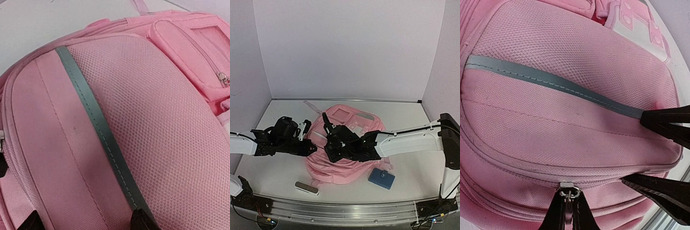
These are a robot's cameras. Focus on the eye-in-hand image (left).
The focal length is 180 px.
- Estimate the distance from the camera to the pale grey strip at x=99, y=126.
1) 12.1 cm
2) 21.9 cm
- 1
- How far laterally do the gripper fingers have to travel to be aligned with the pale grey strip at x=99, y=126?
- Right 0.4 cm.
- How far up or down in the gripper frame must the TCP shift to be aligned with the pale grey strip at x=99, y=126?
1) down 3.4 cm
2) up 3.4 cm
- 2
